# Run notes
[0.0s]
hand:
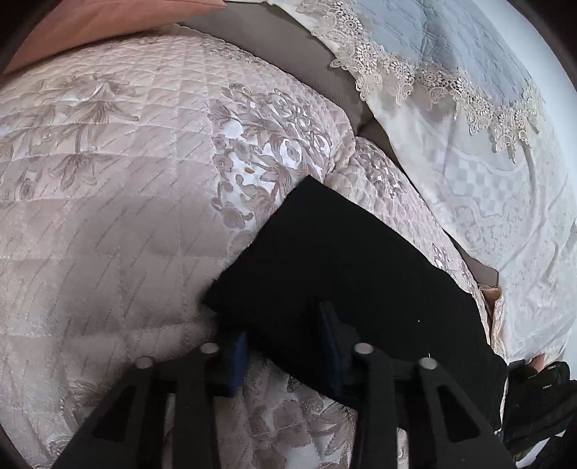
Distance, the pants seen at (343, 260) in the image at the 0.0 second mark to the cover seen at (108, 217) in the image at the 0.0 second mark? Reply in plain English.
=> It's about 138 mm.
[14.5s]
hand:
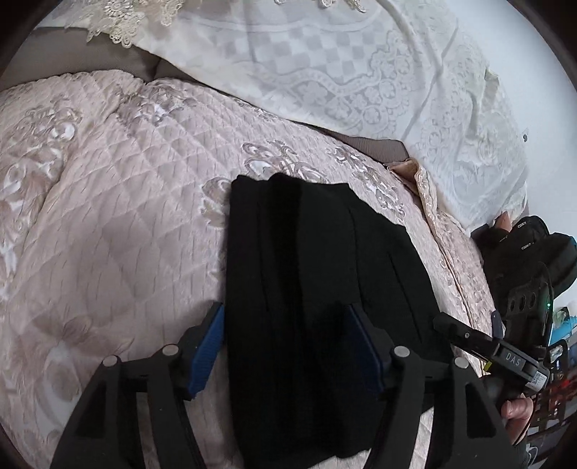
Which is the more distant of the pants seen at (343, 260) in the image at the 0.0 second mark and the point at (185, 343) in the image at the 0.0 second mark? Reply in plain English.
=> Probably the pants seen at (343, 260) in the image at the 0.0 second mark.
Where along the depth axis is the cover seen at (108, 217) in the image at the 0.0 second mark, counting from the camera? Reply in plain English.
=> 74 mm, roughly.
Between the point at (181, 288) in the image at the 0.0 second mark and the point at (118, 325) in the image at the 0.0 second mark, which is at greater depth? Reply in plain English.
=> The point at (181, 288) in the image at the 0.0 second mark is further.
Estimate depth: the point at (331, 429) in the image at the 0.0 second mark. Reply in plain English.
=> Maybe 82 mm.
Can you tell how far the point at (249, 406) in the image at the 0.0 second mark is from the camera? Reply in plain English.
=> About 81 mm from the camera.
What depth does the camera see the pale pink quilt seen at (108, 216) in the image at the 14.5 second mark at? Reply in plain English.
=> Maybe 111 mm.
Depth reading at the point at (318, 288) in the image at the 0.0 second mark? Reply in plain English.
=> About 123 mm from the camera.
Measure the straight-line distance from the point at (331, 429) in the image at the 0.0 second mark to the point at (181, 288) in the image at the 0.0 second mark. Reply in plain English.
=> Best guess: 102 mm.
